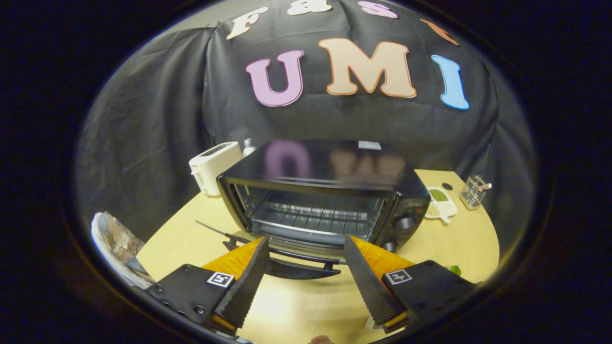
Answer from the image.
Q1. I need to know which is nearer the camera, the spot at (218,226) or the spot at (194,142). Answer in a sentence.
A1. In the depth comparison of the spot at (218,226) and the spot at (194,142), the closer one is the spot at (218,226).

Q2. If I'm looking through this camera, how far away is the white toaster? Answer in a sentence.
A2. The distance from the camera to the white toaster comes out to 0.480 meters.

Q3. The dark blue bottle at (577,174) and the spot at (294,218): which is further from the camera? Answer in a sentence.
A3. I'd need a view that shows the dark blue bottle, and this one doesn't.

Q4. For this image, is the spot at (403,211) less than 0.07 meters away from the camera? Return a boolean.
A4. False

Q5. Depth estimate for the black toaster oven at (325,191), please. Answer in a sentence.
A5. In this image, the depth of the black toaster oven at (325,191) is roughly 0.197 meters.

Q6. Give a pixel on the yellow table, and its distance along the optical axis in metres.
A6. (191,239), 0.338 meters

